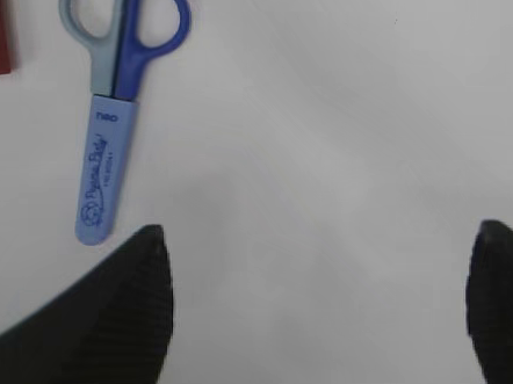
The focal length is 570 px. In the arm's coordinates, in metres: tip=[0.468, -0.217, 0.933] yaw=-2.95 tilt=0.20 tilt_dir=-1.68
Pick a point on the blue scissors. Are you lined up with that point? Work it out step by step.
Blue scissors: pixel (121, 59)
Going straight down, the gripper lands at: (293, 101)
Gap right in the picture ≈ -0.074 m
Gap up in the picture ≈ 0.021 m
Picture right, in the arm's axes = (cos(yaw), sin(yaw)) = (cos(-2.95), sin(-2.95)) = (-0.982, -0.190)
Picture up, in the arm's axes = (-sin(yaw), cos(yaw)) = (0.190, -0.982)
Move = gap right × picture right + gap up × picture up = -0.074 × (-0.982, -0.190) + 0.021 × (0.190, -0.982) = (0.077, -0.007) m
Goal = tip + move = (0.468, -0.217) + (0.077, -0.007) = (0.545, -0.224) m
Distance to move = √(0.077² + (-0.007)²) = 0.077 m
Lined up (within 0.02 m)? 0.077 ≥ 0.02, so no
